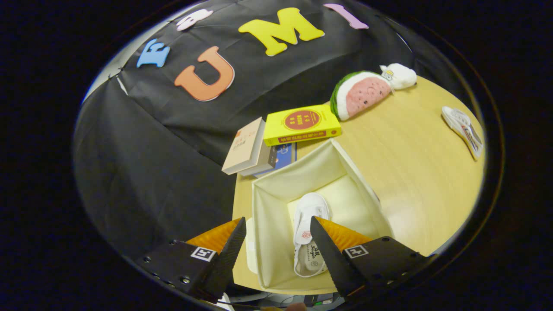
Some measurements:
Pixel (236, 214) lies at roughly 51.0 cm from the camera.
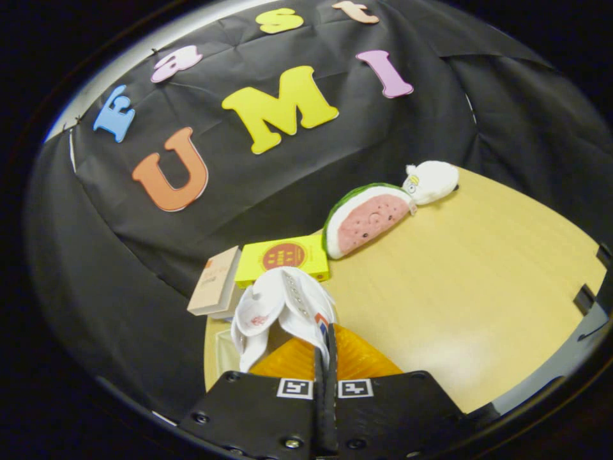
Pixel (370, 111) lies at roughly 63.3 cm from the camera.
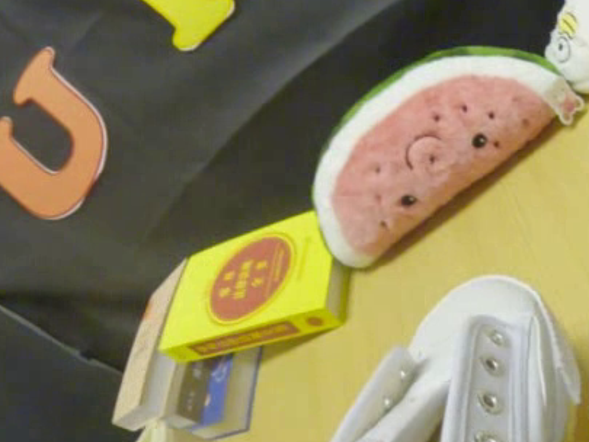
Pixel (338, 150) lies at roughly 46.4 cm from the camera.
